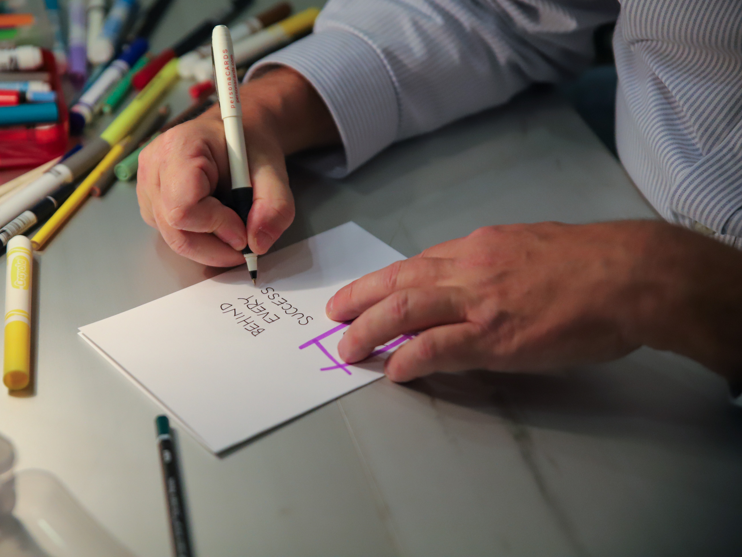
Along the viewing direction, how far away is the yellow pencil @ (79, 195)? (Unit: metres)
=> approx. 0.539 m
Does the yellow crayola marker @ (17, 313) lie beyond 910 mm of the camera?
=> no
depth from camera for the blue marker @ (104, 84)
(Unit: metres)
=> approx. 0.643 m
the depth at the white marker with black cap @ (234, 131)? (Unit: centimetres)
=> approx. 48.2 cm
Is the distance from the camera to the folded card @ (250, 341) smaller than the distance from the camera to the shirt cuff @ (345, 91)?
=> yes
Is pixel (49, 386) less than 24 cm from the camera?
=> no
